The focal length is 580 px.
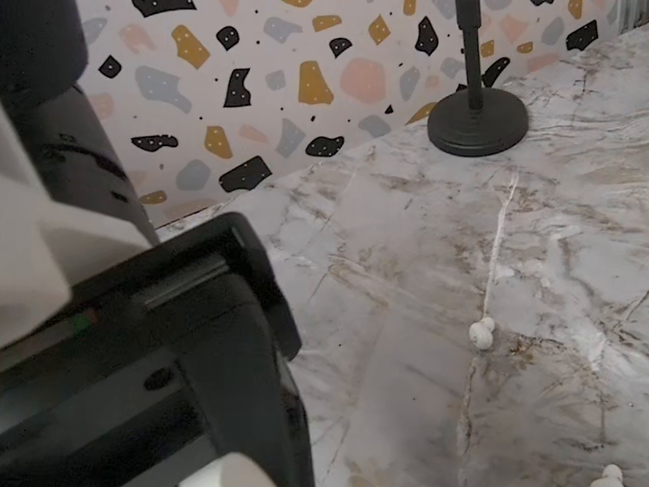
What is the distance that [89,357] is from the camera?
5.67 inches

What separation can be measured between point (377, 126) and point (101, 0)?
0.311 m

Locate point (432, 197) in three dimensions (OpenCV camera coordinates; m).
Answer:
(0.110, -0.043, 0.575)

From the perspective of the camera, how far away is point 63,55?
6.97 inches

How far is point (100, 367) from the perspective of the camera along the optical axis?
0.143 m

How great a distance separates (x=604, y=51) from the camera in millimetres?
690

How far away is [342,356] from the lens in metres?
0.466

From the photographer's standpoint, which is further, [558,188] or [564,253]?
[558,188]

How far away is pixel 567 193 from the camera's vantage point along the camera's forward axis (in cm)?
52.6

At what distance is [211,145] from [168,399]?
57.0 cm

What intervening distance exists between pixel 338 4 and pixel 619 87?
0.332 m

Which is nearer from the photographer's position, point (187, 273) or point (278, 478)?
point (278, 478)

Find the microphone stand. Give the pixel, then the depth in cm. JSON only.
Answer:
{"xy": [476, 118], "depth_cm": 62.3}

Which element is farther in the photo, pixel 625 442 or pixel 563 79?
pixel 563 79

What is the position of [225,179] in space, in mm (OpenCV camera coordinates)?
(-106, -69, 728)

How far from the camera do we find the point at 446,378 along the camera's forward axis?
42.4 centimetres

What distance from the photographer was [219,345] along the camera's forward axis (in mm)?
144

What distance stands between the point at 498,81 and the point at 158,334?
0.714m
